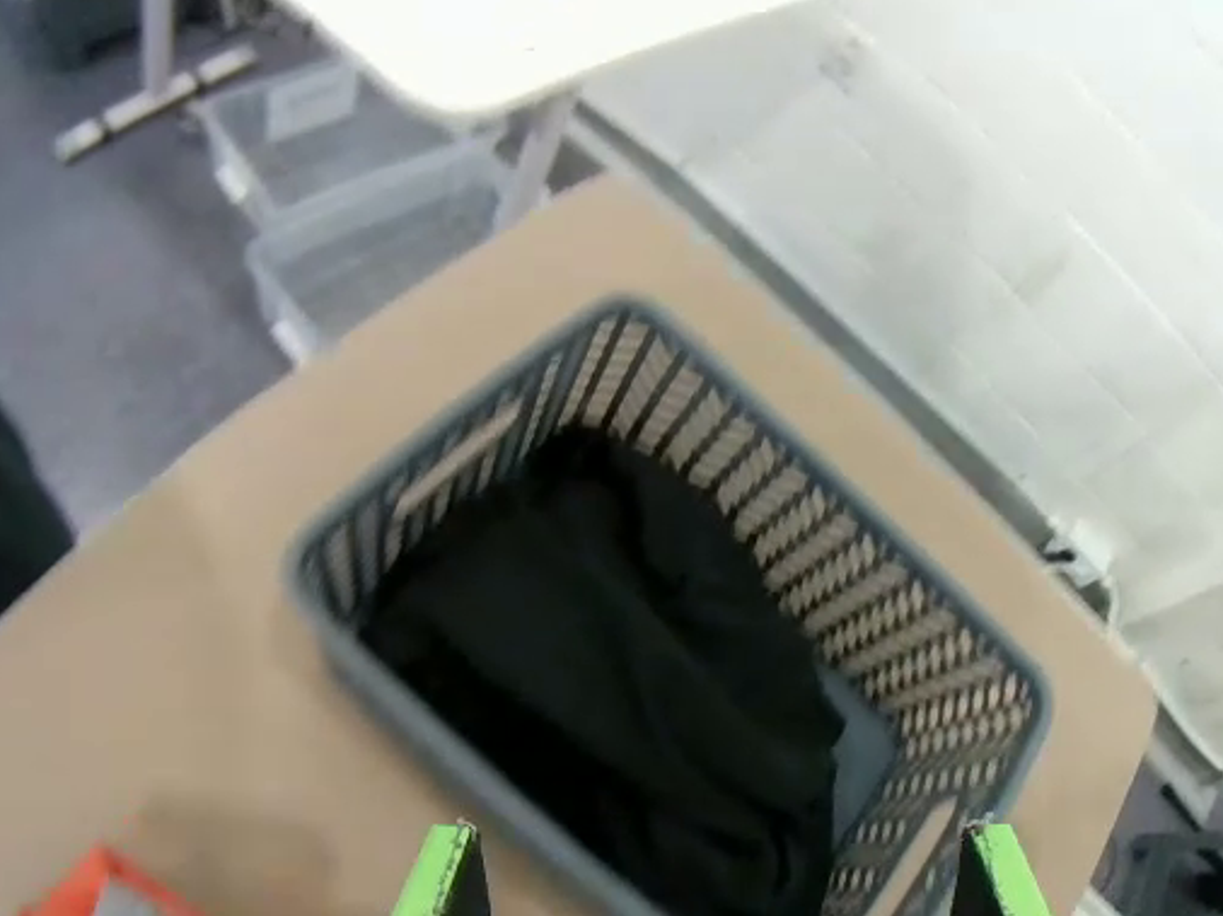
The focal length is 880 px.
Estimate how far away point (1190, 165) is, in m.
1.128
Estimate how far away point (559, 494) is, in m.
0.413
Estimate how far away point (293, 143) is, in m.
1.471
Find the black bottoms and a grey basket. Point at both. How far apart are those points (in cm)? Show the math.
Black bottoms: pixel (619, 675), depth ~ 35.2 cm
Grey basket: pixel (931, 675), depth ~ 46.3 cm
Difference in the image plane ~ 16.2 cm
Depth difference = 46.3 - 35.2 = 11.1 cm
Straight-line distance = sqrt(difference in the image plane**2 + depth difference**2) = sqrt(16.2**2 + 11.1**2) = 19.6 cm
